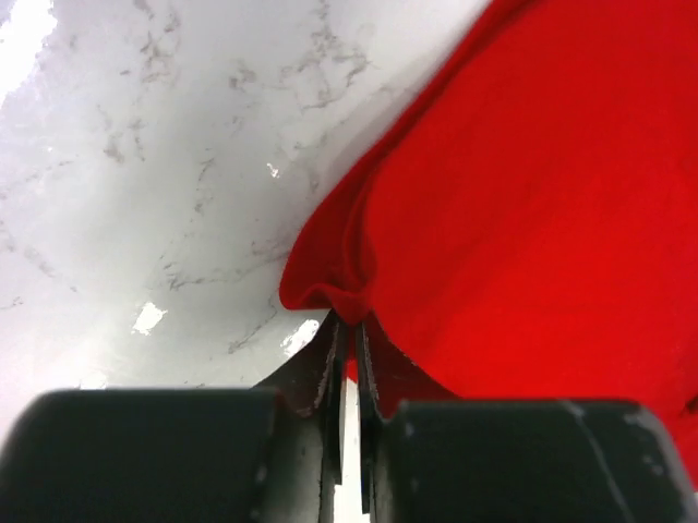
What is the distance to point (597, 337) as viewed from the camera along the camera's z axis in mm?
224

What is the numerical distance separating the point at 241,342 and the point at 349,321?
0.128ft

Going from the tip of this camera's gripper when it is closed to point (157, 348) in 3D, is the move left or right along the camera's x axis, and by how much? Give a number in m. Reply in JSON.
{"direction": "left", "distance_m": 0.059}

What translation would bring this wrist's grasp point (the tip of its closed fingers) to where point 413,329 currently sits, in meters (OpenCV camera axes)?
(0.025, 0.007, 0.017)

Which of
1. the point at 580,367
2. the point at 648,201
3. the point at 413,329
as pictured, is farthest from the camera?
the point at 580,367

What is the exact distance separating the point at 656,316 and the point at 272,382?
0.241 metres

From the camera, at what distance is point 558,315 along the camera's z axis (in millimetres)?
202

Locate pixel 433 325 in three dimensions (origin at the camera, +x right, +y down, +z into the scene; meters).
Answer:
(0.031, 0.025, 0.170)

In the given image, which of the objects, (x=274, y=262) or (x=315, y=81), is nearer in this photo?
(x=315, y=81)

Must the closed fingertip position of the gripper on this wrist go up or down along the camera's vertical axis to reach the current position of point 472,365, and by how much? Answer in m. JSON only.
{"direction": "down", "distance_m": 0.028}

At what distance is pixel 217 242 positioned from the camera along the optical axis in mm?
122

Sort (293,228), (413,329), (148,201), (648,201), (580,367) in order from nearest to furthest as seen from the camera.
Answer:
1. (148,201)
2. (293,228)
3. (413,329)
4. (648,201)
5. (580,367)

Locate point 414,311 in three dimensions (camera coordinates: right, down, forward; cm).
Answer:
(2.3, 1.8, 16.2)

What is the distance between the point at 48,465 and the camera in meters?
0.031

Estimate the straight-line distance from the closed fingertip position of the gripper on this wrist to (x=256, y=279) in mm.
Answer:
36

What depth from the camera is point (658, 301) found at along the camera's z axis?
231mm

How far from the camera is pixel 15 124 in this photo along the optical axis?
0.091 metres

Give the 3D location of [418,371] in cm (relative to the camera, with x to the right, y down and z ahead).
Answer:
(1.3, 2.3, 9.0)

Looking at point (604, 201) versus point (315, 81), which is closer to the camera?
point (315, 81)

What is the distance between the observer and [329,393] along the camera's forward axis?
0.077 metres

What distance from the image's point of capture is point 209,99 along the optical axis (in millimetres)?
104

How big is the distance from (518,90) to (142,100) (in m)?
0.110

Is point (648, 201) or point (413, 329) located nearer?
point (413, 329)

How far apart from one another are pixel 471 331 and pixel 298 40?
0.429ft

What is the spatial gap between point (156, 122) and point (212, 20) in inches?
1.06

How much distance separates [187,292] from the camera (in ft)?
0.411

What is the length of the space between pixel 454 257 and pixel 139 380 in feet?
0.374
